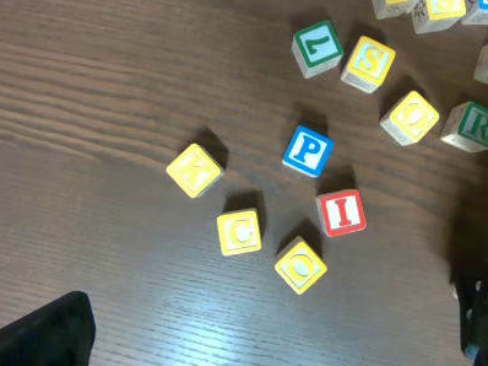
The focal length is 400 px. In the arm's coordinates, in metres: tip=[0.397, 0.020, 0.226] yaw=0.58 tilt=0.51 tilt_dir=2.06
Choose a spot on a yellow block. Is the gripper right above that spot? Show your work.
Yellow block: at (237, 224)
Spot straight below the gripper: (265, 230)
Error right in the image: about -0.022 m
Error up in the image: about 0.008 m
Image right, in the arm's axes = (cos(yaw), sin(yaw)) = (cos(0.58), sin(0.58)) = (0.836, 0.548)
Image up, in the arm's axes = (-sin(yaw), cos(yaw)) = (-0.548, 0.836)
Move = error right * image right + error up * image up = -0.022 * (0.836, 0.548) + 0.008 * (-0.548, 0.836) = (-0.023, -0.005) m
Target = tip + move = (0.397, 0.020) + (-0.023, -0.005) = (0.374, 0.015) m
Distance to move = sqrt((-0.023)^2 + (-0.005)^2) = 0.024 m
Lined up (within 0.02 m)? 0.024 >= 0.02, so no
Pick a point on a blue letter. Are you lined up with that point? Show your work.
Blue letter: at (310, 145)
Spot straight below the gripper: (265, 230)
Error right in the image: about 0.032 m
Error up in the image: about 0.067 m
Image right, in the arm's axes = (cos(yaw), sin(yaw)) = (cos(0.58), sin(0.58)) = (0.836, 0.548)
Image up, in the arm's axes = (-sin(yaw), cos(yaw)) = (-0.548, 0.836)
Move = error right * image right + error up * image up = 0.032 * (0.836, 0.548) + 0.067 * (-0.548, 0.836) = (-0.010, 0.074) m
Target = tip + move = (0.397, 0.020) + (-0.010, 0.074) = (0.387, 0.094) m
Distance to move = sqrt((-0.010)^2 + 0.074^2) = 0.075 m
Lined up (within 0.02 m)? 0.075 >= 0.02, so no
